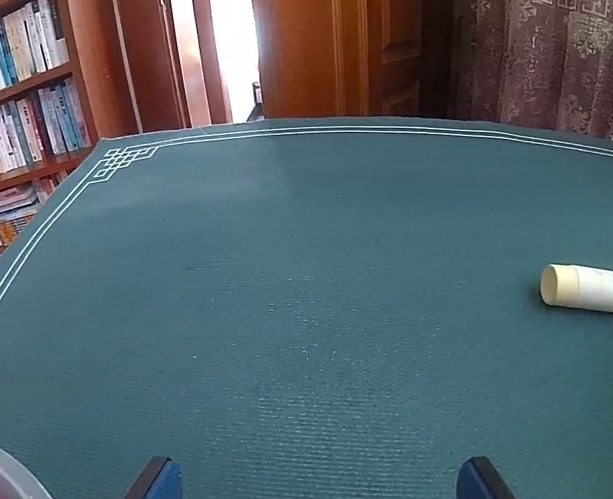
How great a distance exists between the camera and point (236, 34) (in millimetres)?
2489

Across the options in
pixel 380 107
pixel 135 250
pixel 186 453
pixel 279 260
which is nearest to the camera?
pixel 186 453

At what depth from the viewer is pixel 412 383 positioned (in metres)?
0.184

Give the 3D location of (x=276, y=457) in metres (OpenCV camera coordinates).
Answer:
(-0.013, 0.083, 0.159)

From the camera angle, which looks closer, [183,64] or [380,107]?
[380,107]

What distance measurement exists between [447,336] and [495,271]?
66 mm

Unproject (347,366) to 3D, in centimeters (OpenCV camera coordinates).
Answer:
(1.9, 5.4, 19.5)

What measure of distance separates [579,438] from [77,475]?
0.755ft

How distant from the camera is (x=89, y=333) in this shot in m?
0.228

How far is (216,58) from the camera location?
1771 mm

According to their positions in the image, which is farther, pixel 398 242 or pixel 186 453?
pixel 398 242

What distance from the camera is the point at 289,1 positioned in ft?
1.510

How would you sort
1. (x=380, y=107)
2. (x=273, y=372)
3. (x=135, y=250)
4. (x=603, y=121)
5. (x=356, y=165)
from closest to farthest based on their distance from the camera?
(x=273, y=372), (x=135, y=250), (x=356, y=165), (x=603, y=121), (x=380, y=107)

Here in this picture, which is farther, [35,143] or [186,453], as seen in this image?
[35,143]

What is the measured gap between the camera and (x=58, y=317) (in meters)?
0.243

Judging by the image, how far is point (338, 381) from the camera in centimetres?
18.8

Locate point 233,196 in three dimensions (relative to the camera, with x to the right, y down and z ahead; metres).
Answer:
(-0.057, -0.043, 0.337)

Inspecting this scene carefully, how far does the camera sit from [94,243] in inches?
12.12

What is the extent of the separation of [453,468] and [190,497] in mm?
108

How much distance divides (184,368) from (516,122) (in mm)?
569

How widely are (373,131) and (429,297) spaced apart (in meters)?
0.251

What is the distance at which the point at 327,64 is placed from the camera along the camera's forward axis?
1.866 ft

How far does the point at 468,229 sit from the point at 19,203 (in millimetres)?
1290
